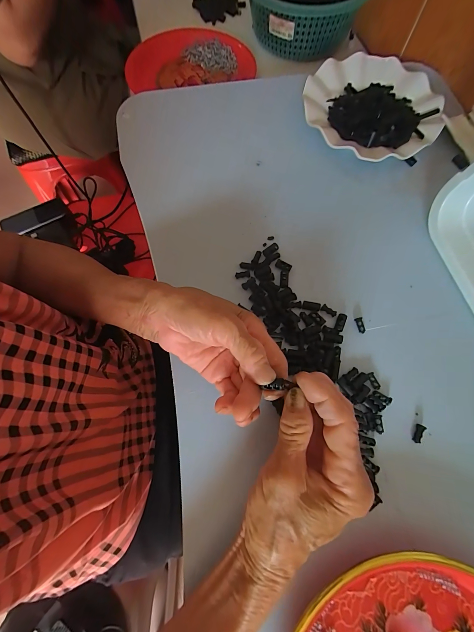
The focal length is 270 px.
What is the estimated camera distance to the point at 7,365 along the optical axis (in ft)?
0.623

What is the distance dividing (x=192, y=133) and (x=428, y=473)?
1.719ft

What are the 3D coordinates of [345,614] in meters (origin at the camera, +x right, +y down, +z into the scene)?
(0.081, 0.225, 0.204)

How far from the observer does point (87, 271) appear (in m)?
0.273

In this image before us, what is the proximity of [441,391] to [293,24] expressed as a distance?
602mm

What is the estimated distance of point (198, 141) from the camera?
1.431ft

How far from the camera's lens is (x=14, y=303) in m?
0.217

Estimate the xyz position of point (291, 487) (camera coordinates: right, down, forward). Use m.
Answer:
(0.033, 0.103, 0.164)

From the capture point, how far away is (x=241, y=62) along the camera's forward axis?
1.781 ft

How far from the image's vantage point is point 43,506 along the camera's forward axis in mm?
204

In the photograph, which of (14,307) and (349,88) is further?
(349,88)

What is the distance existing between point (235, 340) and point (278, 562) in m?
0.136

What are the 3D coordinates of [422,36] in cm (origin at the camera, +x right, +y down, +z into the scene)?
(28.0, -42.2, 40.9)

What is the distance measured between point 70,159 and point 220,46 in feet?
1.781

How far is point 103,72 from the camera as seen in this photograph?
0.655m

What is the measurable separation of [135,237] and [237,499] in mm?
534

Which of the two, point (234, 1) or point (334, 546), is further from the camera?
point (234, 1)

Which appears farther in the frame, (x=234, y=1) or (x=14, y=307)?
(x=234, y=1)

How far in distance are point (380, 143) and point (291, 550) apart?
430mm

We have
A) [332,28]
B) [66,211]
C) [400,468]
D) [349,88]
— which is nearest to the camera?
[400,468]

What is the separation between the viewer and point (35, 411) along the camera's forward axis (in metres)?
0.205

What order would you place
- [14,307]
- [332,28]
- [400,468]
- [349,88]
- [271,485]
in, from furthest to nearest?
[332,28], [349,88], [400,468], [14,307], [271,485]

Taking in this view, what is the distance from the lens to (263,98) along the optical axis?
38.9 centimetres
